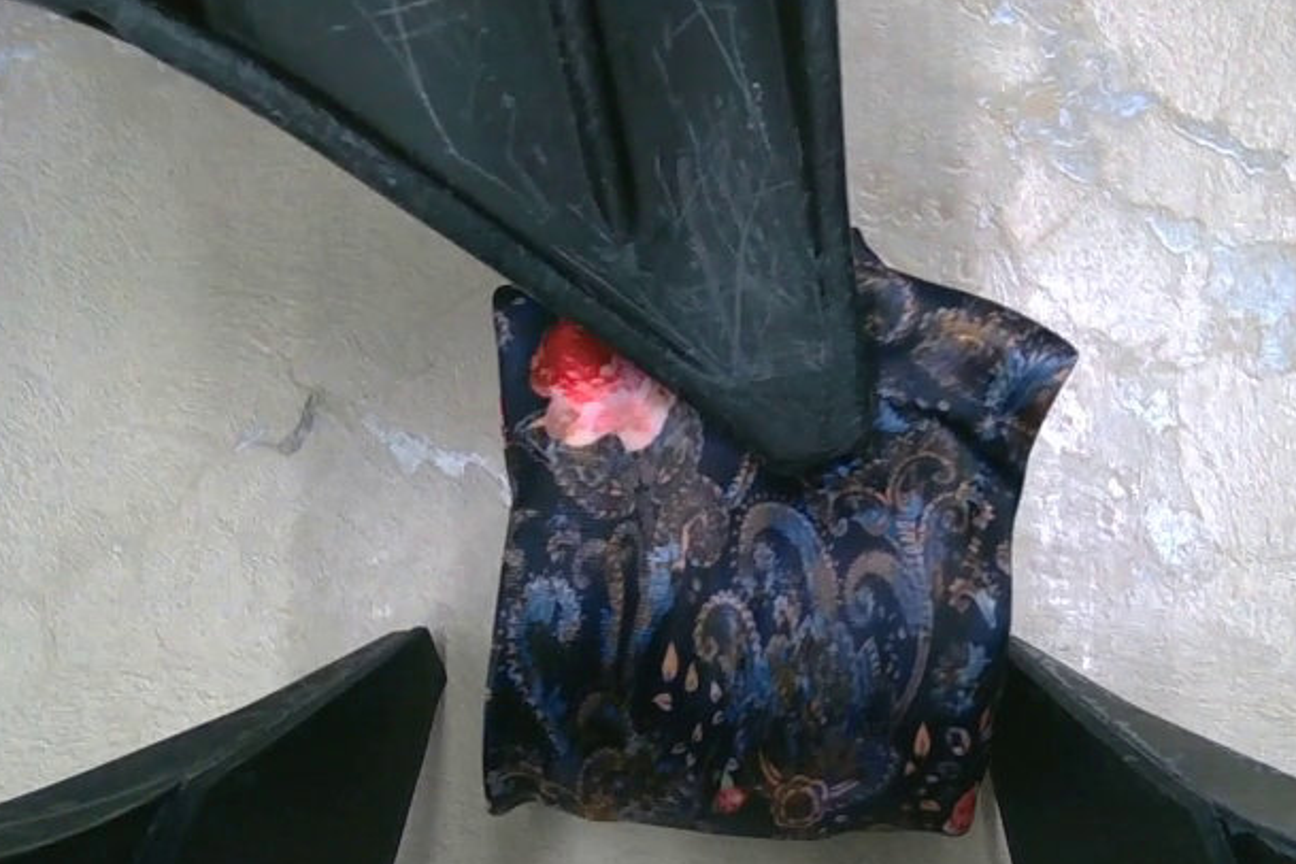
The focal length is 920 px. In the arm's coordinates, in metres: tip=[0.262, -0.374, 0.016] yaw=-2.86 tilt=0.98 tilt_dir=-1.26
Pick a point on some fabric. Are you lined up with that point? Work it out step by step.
Fabric: at (752, 628)
Spot straight below the gripper: (702, 654)
Gap right in the picture: about 0.008 m
Gap up in the picture: about 0.004 m
Picture right, in the arm's axes = (cos(yaw), sin(yaw)) = (cos(-2.86), sin(-2.86)) = (-0.961, -0.278)
Picture up, in the arm's axes = (-sin(yaw), cos(yaw)) = (0.278, -0.961)
Move = gap right * picture right + gap up * picture up = 0.008 * (-0.961, -0.278) + 0.004 * (0.278, -0.961) = (-0.007, -0.006) m
Target = tip + move = (0.262, -0.374) + (-0.007, -0.006) = (0.255, -0.380) m
Distance to move = sqrt((-0.007)^2 + (-0.006)^2) = 0.009 m
Lined up (within 0.02 m)? 0.009 < 0.02, so yes
